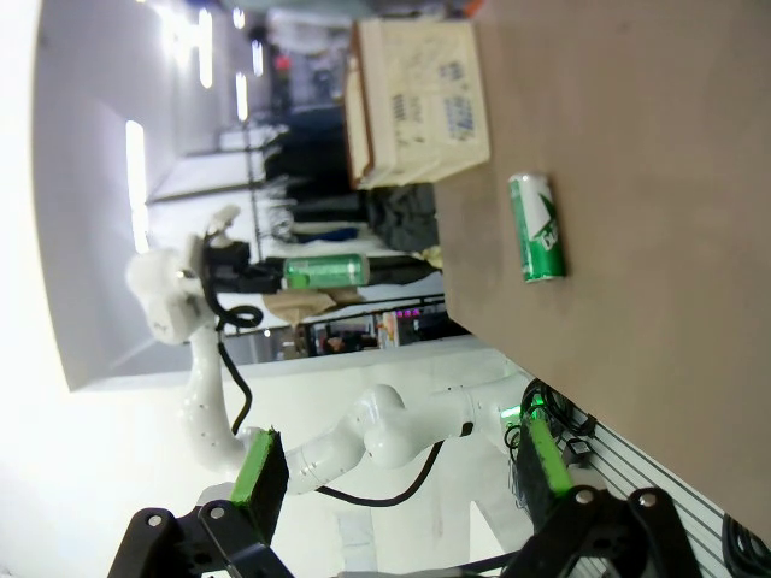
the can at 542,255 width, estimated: 4.8cm.
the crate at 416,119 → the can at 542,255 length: 31.2cm.
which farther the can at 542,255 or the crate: The crate.
